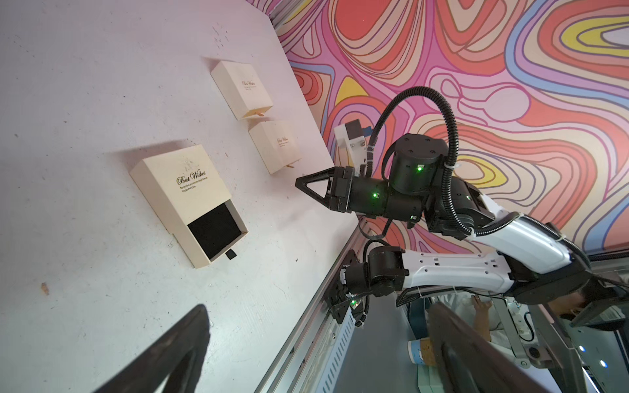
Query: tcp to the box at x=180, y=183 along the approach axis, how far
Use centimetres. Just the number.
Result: 17.1
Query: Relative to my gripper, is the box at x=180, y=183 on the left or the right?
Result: left
